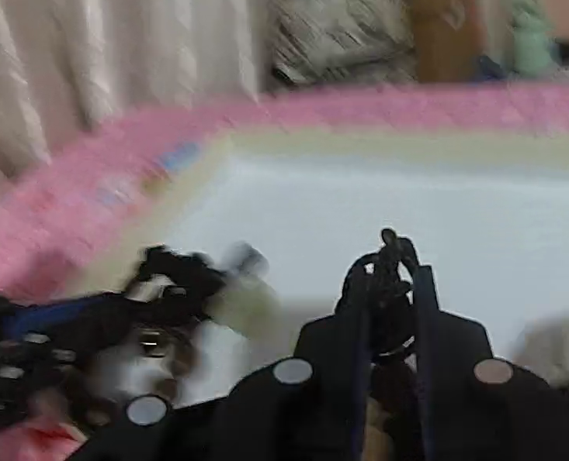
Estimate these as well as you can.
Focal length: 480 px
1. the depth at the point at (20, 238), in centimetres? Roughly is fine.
41 centimetres.
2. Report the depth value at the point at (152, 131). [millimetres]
502 millimetres.
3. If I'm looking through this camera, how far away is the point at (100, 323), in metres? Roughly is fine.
0.20 metres.
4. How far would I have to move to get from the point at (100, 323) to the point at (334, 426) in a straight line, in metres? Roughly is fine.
0.15 metres.
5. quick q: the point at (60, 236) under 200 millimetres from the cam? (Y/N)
N.
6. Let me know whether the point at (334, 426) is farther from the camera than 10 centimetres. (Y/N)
N.
